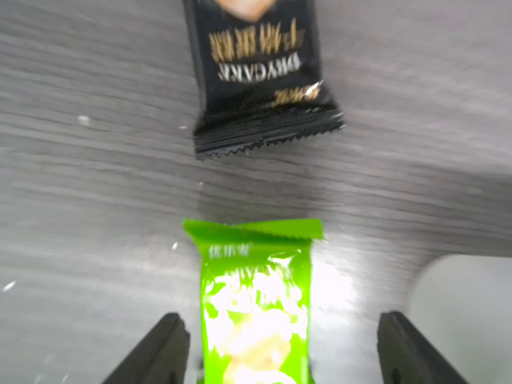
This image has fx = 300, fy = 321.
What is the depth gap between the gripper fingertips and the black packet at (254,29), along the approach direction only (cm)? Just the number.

4.7

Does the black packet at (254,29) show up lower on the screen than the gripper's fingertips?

no

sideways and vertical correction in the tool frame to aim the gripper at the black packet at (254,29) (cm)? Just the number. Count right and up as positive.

-0.7, 8.0

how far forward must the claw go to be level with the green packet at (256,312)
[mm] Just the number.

19

